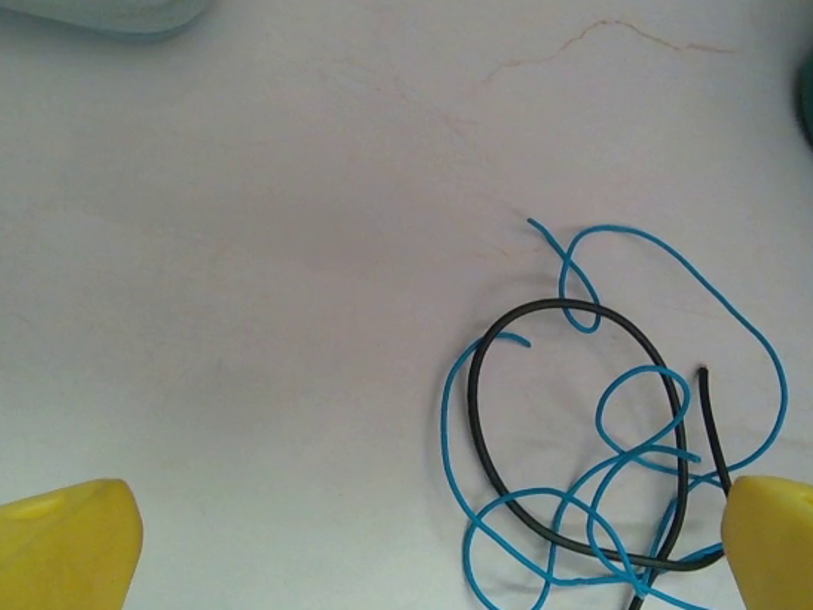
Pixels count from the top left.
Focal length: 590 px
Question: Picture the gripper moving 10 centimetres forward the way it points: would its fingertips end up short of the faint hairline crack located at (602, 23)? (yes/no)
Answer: Yes.

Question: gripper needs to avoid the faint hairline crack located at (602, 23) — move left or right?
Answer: Left.

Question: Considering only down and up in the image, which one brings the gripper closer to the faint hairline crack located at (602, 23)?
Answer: Up.

